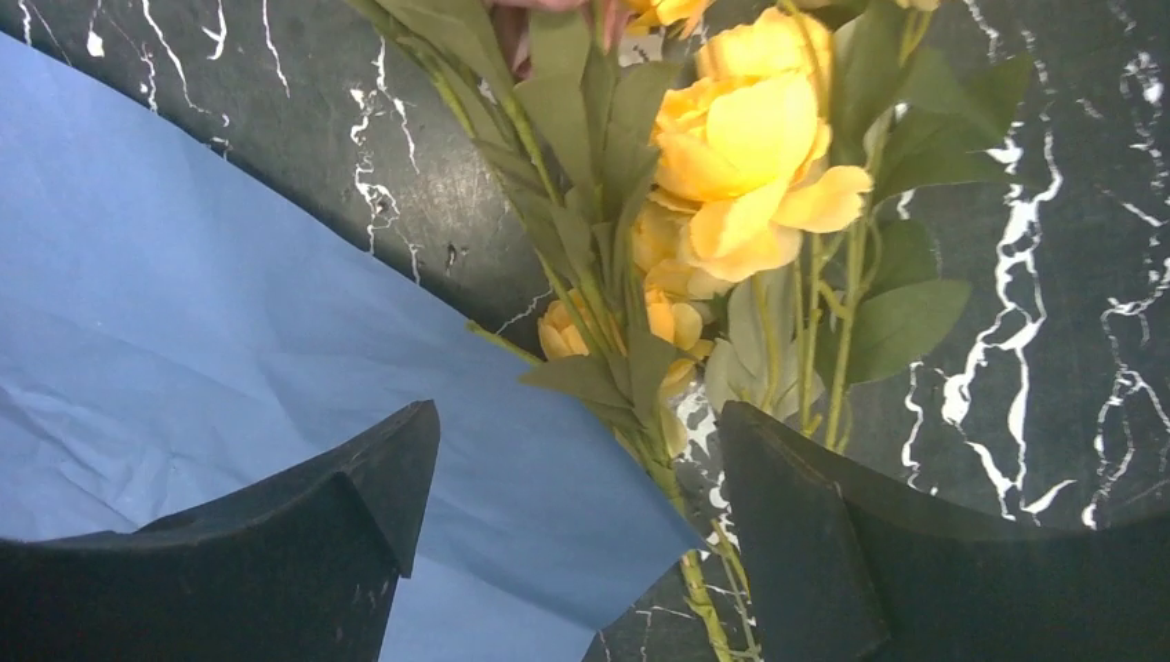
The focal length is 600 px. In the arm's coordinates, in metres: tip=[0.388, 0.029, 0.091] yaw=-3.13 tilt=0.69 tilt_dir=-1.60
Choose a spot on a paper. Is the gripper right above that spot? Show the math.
Paper: at (217, 341)
Spot straight below the gripper: (554, 371)
Offset right in the image: about -0.121 m
Offset up in the image: about 0.005 m
Image right, in the arm's axes = (cos(yaw), sin(yaw)) = (cos(-3.13), sin(-3.13)) = (-1.000, -0.012)
Image up, in the arm's axes = (-sin(yaw), cos(yaw)) = (0.012, -1.000)
Move = offset right * image right + offset up * image up = -0.121 * (-1.000, -0.012) + 0.005 * (0.012, -1.000) = (0.121, -0.004) m
Target = tip + move = (0.388, 0.029) + (0.121, -0.004) = (0.509, 0.025) m
Distance to move = sqrt(0.121^2 + (-0.004)^2) = 0.121 m
Lined up (within 0.02 m)? 0.121 >= 0.02, so no
